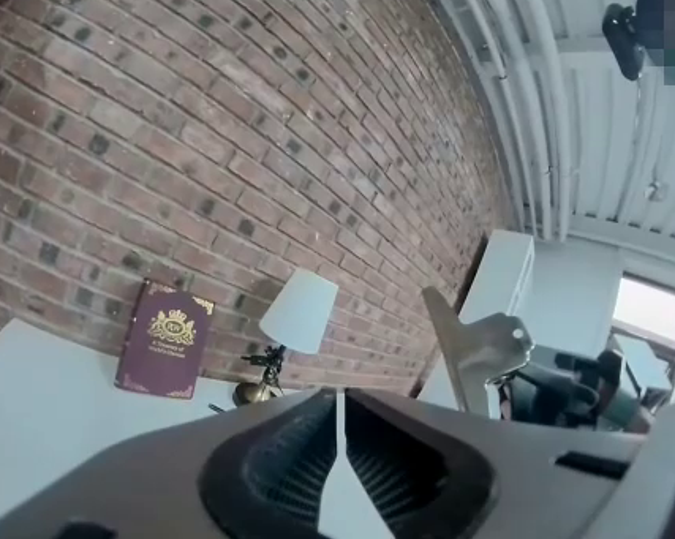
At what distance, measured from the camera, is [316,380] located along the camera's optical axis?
82.9cm

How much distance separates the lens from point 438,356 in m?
1.468

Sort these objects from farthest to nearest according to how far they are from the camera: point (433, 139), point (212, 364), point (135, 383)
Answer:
point (433, 139) > point (212, 364) > point (135, 383)

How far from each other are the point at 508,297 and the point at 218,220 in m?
1.442

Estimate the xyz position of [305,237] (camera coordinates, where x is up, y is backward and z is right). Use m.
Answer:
(0.088, -0.654, -0.088)

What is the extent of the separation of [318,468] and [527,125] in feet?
6.275

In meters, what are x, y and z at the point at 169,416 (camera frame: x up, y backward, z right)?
(-0.288, -0.361, -0.324)

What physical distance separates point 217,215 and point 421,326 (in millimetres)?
1085

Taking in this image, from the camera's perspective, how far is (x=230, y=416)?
0.234ft

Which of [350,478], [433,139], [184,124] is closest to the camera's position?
[184,124]

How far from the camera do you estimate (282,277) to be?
2.101 feet

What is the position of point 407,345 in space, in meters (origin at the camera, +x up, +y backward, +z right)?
(-0.390, -1.162, 0.356)

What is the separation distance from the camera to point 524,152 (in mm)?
1317

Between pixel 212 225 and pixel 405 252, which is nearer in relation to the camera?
pixel 212 225

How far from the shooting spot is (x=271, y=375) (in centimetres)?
56.3

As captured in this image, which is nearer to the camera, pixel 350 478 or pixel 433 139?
pixel 350 478

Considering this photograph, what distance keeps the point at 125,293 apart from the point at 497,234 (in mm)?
1776

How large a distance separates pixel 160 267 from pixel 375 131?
2.358ft

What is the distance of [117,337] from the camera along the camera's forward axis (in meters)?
0.409

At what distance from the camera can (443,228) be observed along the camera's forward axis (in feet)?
3.572

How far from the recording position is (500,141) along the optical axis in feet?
4.496

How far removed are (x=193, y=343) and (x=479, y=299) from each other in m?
1.426

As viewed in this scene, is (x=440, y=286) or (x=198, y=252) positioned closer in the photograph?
(x=198, y=252)
